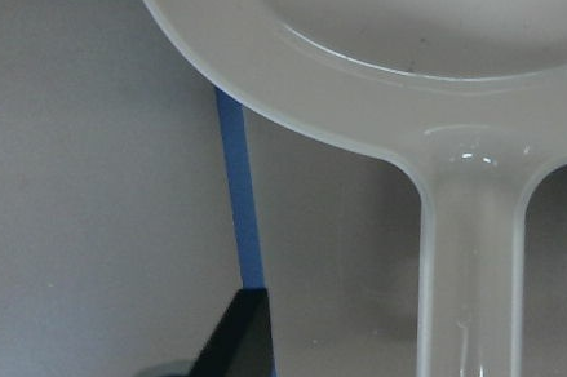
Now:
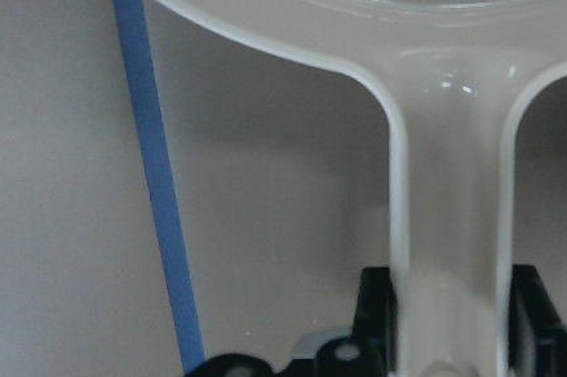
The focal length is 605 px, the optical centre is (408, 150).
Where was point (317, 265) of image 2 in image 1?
[380, 281]
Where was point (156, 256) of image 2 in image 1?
[237, 270]
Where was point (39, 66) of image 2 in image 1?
[142, 102]
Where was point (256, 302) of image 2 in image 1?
[324, 314]
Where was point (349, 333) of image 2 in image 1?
on the gripper
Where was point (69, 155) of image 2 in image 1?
[164, 180]
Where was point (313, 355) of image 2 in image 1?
on the gripper
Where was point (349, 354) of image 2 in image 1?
on the gripper
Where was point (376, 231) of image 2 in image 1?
hidden
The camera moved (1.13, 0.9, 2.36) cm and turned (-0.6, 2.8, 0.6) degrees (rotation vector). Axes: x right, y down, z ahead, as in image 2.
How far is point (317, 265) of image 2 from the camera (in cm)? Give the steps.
In image 1: (380, 281)
Lens distortion: small
Without the rotation = (380, 281) rotated by (0.6, -2.8, -0.6) degrees = (352, 275)
Shift in x = 352 - 317 = 35 px
Pixels from centre = 352 - 408 = -56 px
Depth = (focal length * move right - pixels from centre * move ahead) / shift = (605 * 1.13 - (-56) * 2.36) / 35 = (683.65 - (-132.16)) / 35 = 815.81 / 35 = 23.3 cm
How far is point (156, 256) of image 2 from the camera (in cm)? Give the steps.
In image 1: (237, 270)
Lens distortion: small
Without the rotation = (237, 270) rotated by (0.6, -2.8, -0.6) degrees = (206, 267)
Shift in x = 206 - 156 = 50 px
Pixels from centre = 206 - 408 = -202 px
Depth = (focal length * move right - pixels from centre * move ahead) / shift = (605 * 1.13 - (-202) * 2.36) / 50 = (683.65 - (-476.72)) / 50 = 1160.37 / 50 = 23.2 cm
